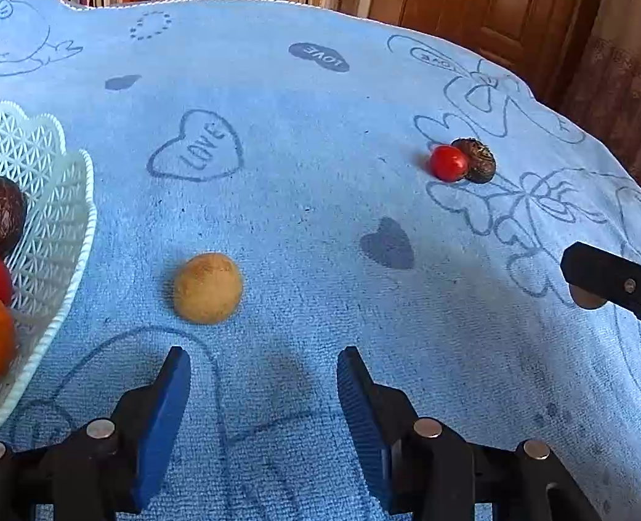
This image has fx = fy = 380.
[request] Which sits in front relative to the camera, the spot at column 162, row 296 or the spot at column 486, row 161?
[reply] The spot at column 162, row 296 is the nearer one.
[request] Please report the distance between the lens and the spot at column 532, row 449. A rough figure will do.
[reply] Roughly 69 mm.
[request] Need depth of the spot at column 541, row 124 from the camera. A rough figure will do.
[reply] The depth is 415 mm.
